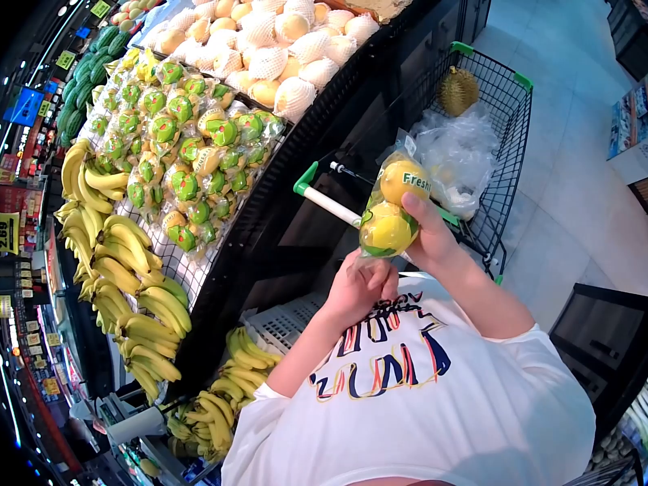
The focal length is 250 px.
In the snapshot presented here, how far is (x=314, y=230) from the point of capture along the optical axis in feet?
3.256

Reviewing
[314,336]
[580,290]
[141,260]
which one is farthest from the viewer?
[580,290]

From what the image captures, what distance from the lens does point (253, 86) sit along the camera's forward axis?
1.819ft

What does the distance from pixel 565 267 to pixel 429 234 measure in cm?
158.1

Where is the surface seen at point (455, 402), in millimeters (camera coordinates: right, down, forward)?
(117, 148, 171)

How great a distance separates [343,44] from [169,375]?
1.168m

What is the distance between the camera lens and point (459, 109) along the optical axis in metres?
0.797

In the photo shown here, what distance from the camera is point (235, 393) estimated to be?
79.6 cm

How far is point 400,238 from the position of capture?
0.276 meters

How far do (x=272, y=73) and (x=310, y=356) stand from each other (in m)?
0.633

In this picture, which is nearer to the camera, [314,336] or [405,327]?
[405,327]

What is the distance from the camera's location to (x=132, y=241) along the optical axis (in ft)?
1.863

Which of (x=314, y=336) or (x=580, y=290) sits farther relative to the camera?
(x=580, y=290)

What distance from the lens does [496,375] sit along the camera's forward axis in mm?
184

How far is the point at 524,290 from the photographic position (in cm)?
111.1

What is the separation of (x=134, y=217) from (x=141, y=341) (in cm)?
42.1

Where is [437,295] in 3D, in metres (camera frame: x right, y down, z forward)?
(0.185, 0.086, 0.372)

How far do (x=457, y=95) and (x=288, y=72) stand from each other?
2.179 ft

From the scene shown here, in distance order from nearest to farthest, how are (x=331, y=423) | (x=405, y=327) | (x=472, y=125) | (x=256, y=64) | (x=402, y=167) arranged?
(x=331, y=423), (x=402, y=167), (x=405, y=327), (x=256, y=64), (x=472, y=125)

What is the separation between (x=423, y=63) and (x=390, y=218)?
1.126 m

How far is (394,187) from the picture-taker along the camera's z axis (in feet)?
0.876

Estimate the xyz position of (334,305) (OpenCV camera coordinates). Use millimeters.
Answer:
(14, 87, 341)

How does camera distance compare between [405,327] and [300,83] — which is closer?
[405,327]
